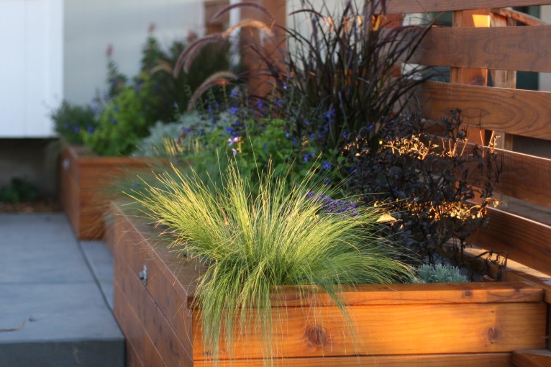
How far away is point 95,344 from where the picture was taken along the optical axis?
3.40 metres

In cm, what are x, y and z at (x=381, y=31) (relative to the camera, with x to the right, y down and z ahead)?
(39, -56, 334)

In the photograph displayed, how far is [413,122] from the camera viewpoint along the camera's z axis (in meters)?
2.84

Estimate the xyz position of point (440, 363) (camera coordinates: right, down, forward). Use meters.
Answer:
(0.44, 0.48, 2.44)

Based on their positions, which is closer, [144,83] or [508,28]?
[508,28]

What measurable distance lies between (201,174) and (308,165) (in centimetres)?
57

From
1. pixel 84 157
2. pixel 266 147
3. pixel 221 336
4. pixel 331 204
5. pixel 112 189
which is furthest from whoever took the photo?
pixel 84 157

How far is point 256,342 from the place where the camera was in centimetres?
236

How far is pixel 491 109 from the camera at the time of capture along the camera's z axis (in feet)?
9.42

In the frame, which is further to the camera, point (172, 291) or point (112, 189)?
point (112, 189)

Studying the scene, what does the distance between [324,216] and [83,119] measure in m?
4.09

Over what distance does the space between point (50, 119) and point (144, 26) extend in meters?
1.11

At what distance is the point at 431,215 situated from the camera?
9.05 feet

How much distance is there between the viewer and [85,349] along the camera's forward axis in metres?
3.39

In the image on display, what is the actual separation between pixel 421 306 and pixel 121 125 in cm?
362

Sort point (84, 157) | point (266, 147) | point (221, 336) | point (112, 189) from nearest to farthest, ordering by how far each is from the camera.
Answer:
point (221, 336) < point (266, 147) < point (112, 189) < point (84, 157)

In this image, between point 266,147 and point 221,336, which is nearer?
point 221,336

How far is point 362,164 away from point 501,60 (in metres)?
0.55

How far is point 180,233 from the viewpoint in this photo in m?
2.78

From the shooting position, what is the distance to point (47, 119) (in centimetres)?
678

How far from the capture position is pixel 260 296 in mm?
2319

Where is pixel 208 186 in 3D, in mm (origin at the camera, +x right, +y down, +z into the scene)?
(-242, 9, 3310)

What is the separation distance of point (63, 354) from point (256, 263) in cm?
120
